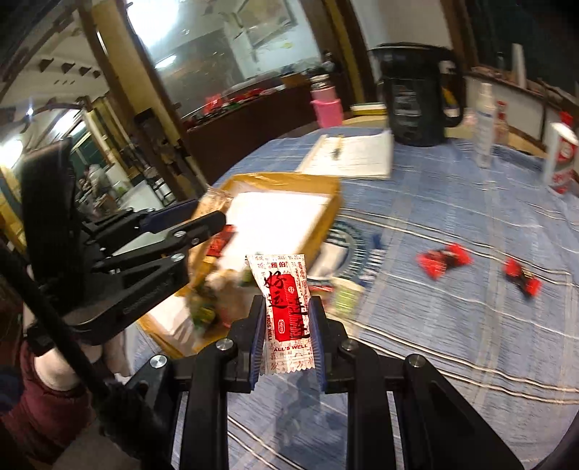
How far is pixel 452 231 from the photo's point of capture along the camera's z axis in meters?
0.235

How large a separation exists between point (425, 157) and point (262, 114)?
1155 millimetres

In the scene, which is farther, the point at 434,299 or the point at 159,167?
the point at 159,167

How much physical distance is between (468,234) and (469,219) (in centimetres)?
3.2

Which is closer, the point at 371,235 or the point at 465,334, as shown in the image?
the point at 465,334

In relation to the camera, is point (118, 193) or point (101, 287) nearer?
point (101, 287)

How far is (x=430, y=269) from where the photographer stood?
208 millimetres

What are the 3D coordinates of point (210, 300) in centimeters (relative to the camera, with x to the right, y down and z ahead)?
(-7.7, 5.7, 21.1)

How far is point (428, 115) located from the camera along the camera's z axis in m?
0.335

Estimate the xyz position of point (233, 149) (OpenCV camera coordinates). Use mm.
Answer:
(-337, -595, 1286)

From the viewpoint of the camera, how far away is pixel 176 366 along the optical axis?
6.7 centimetres

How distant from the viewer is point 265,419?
0.532 ft

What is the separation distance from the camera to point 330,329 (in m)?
0.088

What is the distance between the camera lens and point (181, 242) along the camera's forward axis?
131mm

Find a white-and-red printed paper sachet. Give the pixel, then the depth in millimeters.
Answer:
(286, 307), 116 millimeters

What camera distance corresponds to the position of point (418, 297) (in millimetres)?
200

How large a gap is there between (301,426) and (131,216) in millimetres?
239

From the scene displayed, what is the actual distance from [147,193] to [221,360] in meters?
4.100

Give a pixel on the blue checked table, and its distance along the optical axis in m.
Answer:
(434, 325), 0.174 m
